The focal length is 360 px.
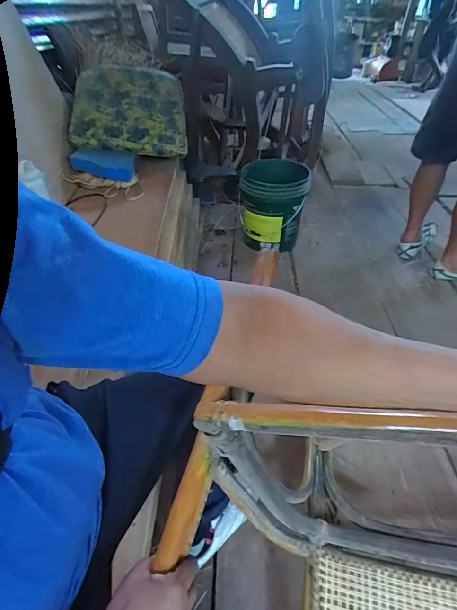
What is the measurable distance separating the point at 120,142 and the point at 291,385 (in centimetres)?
138.8

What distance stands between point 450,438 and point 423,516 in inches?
24.08

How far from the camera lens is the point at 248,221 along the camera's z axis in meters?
1.546

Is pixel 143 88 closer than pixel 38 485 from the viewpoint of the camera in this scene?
No

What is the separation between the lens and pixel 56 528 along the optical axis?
32.2cm

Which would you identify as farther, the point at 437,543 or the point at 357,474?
the point at 357,474

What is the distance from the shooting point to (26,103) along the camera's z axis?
1254 mm

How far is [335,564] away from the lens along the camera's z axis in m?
0.647

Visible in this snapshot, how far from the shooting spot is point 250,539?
30.04 inches

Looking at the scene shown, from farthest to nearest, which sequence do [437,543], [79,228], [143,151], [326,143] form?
1. [326,143]
2. [143,151]
3. [437,543]
4. [79,228]

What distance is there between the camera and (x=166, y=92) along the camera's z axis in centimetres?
147.2

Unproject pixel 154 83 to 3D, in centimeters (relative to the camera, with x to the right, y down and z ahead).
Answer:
(-30.5, -91.7, 147.8)

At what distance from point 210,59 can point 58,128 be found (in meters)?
0.940

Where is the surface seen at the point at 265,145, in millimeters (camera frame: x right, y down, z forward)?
(263, -1128, 2526)

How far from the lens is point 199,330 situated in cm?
24.9

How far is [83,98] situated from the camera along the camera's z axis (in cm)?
143.4

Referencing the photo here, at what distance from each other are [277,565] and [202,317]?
2.395ft

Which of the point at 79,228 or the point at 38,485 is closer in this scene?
the point at 79,228

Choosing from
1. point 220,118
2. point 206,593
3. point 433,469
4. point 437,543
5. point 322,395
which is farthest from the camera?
point 220,118

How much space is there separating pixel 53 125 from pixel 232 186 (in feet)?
2.624

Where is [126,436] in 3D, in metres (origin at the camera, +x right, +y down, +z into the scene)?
(-0.153, 0.197, 0.536)

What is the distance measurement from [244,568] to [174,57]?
242.7 centimetres

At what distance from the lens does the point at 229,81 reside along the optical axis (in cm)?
181.4
